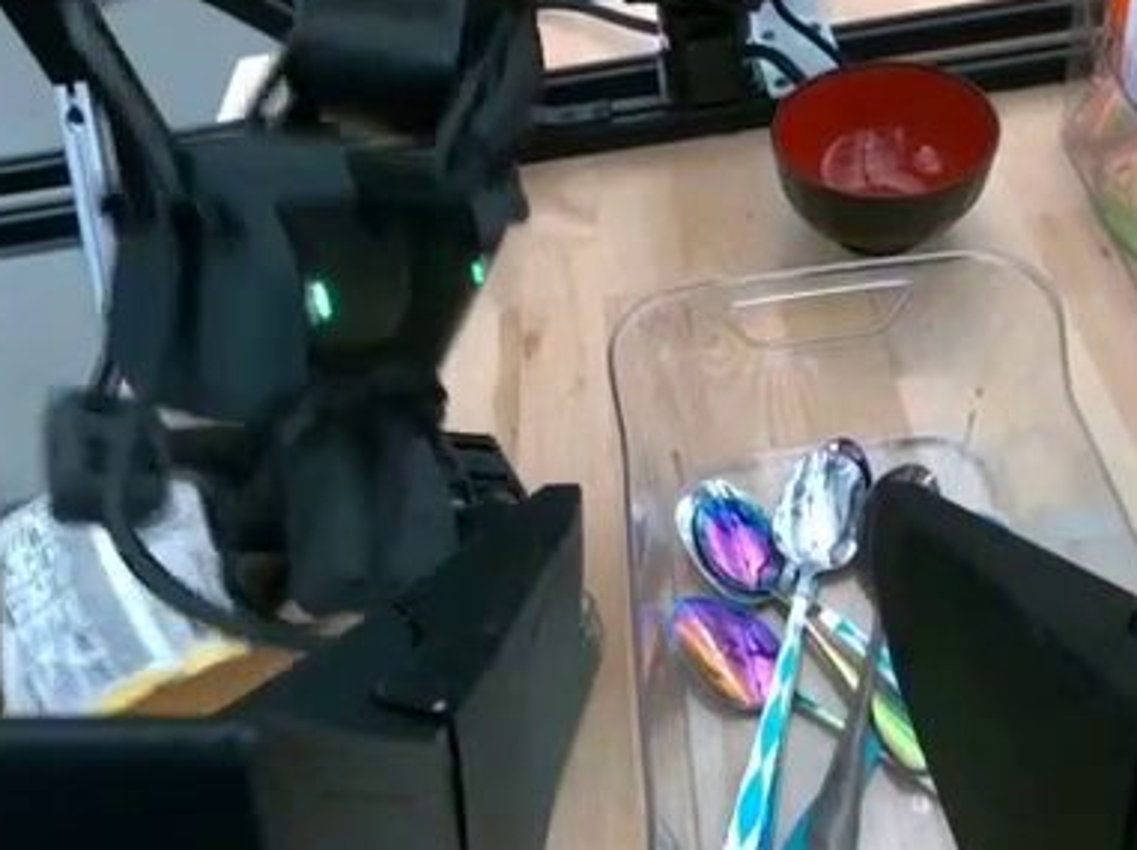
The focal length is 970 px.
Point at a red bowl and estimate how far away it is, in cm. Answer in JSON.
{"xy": [887, 123], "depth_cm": 52.7}
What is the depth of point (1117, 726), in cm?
6.1
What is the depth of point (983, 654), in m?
0.079
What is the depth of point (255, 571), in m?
0.338
